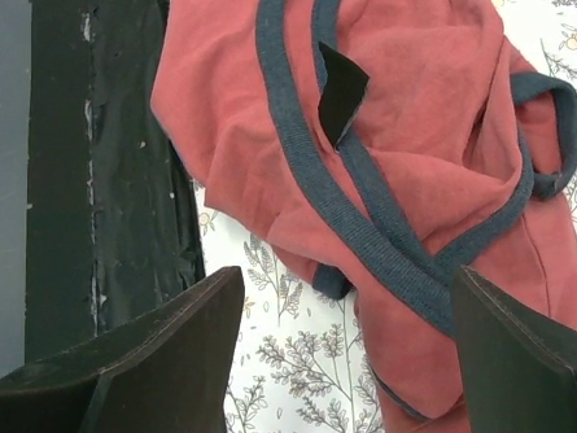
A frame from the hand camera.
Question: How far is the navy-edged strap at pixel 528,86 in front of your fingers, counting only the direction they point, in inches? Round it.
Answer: About 5 in

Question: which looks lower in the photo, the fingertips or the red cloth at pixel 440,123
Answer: The fingertips

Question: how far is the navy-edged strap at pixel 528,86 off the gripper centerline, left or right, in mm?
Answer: 93 mm right

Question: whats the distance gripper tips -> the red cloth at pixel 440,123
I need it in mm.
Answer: About 122 mm

